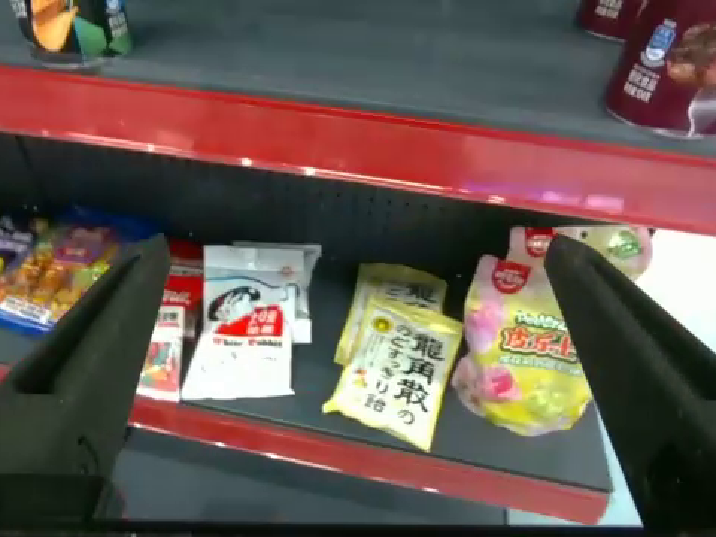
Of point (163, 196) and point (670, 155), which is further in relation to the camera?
point (163, 196)

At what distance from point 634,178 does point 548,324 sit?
27.7cm

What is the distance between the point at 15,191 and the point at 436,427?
769mm

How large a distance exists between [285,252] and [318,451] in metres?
0.266

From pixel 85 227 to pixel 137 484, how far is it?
489mm

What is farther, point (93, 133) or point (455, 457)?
point (455, 457)

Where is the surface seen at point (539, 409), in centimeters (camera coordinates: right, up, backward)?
(20.5, -16.0, -57.7)

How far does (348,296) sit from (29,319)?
0.436m

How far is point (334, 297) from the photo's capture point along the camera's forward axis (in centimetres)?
72.9

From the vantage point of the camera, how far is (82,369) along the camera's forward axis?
8.1 cm

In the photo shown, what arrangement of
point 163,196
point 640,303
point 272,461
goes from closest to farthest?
point 640,303 → point 163,196 → point 272,461

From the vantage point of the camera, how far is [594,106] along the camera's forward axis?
298mm

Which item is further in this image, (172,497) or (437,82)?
(172,497)

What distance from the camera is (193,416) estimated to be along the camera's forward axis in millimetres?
592

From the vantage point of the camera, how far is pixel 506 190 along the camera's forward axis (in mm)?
283

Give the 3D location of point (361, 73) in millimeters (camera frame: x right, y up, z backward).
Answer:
(3, 122, -311)

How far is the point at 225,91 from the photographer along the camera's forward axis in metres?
0.281

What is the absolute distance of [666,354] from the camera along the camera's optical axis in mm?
95

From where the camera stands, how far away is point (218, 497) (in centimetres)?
89.0

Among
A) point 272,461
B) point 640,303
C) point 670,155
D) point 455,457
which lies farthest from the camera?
point 272,461

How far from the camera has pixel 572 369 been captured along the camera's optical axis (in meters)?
0.540

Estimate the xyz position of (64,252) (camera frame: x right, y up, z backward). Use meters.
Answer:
(-0.432, 0.023, -0.700)

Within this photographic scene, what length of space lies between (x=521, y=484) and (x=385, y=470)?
15.2 cm
